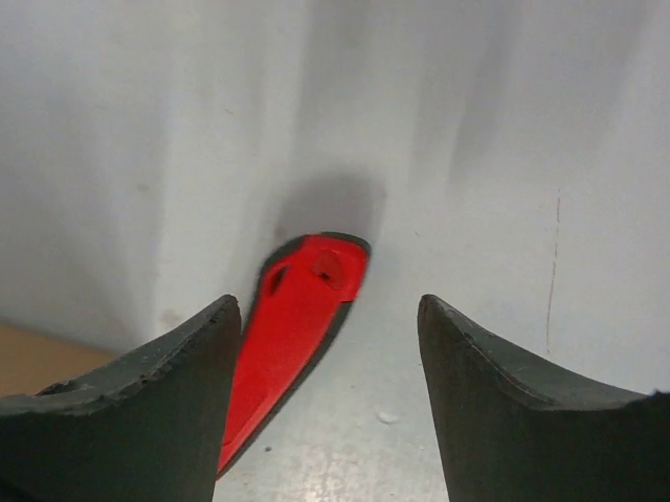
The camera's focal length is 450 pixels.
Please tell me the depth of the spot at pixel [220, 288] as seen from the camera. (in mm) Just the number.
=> 203
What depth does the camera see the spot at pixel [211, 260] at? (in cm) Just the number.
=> 20.0
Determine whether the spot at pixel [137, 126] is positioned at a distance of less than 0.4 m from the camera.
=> yes
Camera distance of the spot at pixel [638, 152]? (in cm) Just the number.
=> 16.2
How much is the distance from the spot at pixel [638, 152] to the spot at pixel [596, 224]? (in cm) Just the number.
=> 2.9
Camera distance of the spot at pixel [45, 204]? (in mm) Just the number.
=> 208
